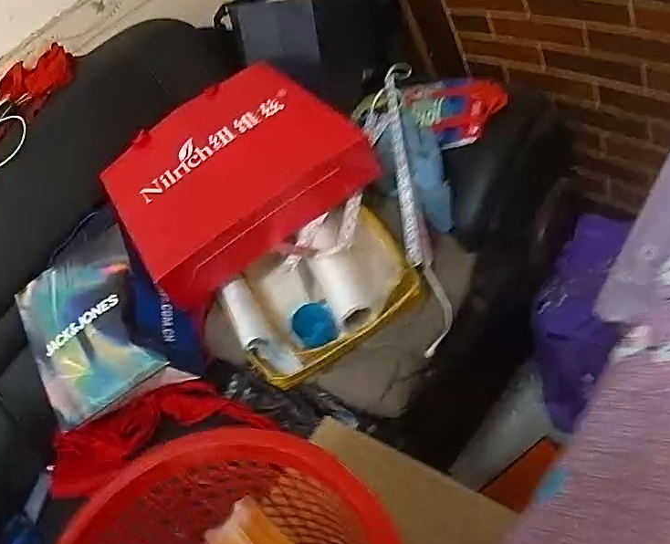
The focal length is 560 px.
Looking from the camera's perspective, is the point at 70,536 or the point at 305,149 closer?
the point at 70,536

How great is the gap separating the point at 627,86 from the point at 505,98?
0.686 feet

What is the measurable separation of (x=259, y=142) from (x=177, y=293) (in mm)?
250

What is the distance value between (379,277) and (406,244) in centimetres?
7.5

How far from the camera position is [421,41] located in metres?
1.121

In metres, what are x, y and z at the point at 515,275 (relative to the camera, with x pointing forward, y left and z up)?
(0.874, -0.288, 0.005)

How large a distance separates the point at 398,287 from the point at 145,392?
1.360 feet

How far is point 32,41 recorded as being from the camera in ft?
3.423

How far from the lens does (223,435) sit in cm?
27.4

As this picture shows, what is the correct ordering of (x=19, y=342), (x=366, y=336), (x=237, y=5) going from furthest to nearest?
(x=237, y=5) → (x=19, y=342) → (x=366, y=336)

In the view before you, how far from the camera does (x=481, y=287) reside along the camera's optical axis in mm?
770

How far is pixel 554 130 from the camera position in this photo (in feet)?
3.031

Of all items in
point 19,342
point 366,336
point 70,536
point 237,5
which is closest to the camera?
point 70,536

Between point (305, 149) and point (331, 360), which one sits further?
point (305, 149)

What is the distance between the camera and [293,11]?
925 mm

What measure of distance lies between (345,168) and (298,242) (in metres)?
0.123

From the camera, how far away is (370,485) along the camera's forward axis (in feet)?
1.357

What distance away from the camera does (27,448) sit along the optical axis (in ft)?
2.801

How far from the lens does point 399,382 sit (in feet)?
2.249

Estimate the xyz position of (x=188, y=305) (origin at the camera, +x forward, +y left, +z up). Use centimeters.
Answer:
(77.8, 20.7, -4.4)

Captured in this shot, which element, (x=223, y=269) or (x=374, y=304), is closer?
(x=374, y=304)

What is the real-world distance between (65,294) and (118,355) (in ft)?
0.519

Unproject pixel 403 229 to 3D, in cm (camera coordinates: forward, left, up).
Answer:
(79.5, -9.6, 6.2)
